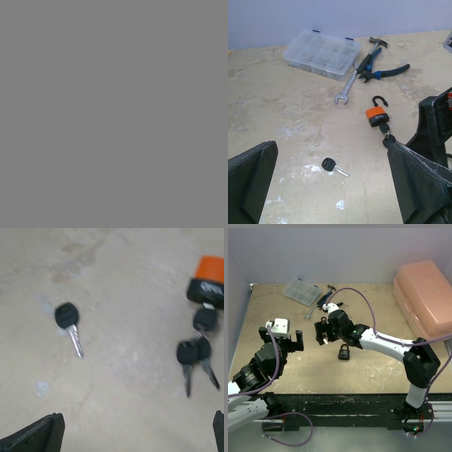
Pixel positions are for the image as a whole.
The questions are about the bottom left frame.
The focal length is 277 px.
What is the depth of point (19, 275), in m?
0.329
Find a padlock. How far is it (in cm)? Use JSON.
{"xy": [216, 282], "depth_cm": 24.8}
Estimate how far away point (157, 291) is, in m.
0.285
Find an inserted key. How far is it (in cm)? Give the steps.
Location: (205, 320)
Edge pixels: (193, 318), (217, 320)
Span in the image = √((217 − 193)² + (320 − 318)²) = 24 px
Actual span ≈ 2.2 cm
Depth = focal length × actual span ÷ span in the image = 277 × 2.2 ÷ 24 = 25.4 cm
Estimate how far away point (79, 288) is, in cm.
30.7
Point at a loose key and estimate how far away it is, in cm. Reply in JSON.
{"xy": [70, 325], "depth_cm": 30.2}
